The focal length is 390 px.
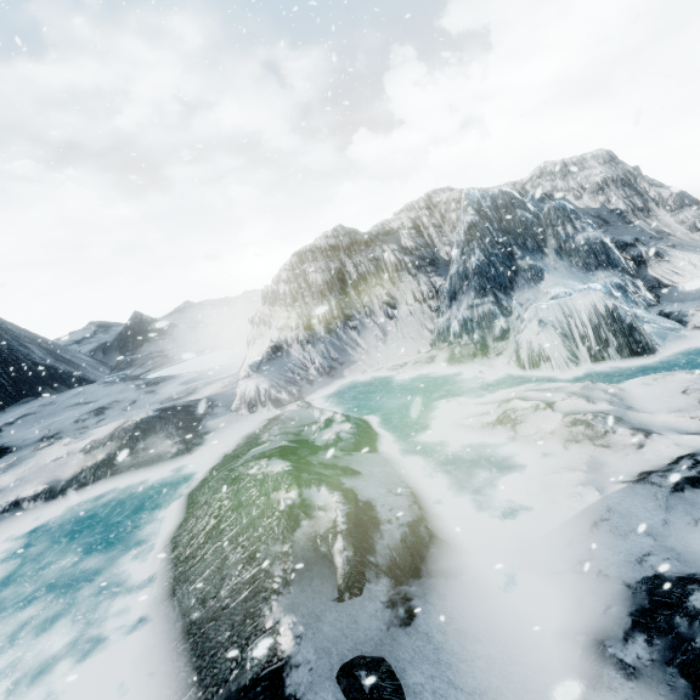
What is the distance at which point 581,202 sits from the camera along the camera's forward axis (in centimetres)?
1687

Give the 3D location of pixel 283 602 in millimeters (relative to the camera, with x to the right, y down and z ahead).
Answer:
(-730, 2769, 4389)

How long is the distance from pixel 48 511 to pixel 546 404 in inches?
436

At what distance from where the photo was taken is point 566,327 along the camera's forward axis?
979cm

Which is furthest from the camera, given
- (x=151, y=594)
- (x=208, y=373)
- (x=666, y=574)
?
(x=208, y=373)

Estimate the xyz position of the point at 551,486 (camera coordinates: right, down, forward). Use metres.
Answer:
(2.84, 1.92, 5.61)

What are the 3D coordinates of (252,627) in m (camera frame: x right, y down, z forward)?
(-1.04, 2.94, 4.23)

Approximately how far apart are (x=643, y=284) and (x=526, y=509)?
1069cm

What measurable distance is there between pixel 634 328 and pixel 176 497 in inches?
424

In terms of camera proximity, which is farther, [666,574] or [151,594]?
[151,594]

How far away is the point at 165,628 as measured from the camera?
4.87m

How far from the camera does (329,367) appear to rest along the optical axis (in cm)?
1316

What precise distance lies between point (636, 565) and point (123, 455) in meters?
10.9

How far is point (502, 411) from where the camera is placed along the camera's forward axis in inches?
303

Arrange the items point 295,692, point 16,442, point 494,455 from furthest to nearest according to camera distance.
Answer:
point 16,442
point 494,455
point 295,692

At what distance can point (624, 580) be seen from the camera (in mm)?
3974

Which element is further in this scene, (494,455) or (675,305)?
(675,305)

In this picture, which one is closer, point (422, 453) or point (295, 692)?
point (295, 692)

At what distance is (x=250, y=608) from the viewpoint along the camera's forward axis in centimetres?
444

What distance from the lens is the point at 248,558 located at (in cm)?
505

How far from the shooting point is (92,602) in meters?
5.98

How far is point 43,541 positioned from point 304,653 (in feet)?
23.8

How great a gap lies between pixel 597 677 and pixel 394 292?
13587 mm
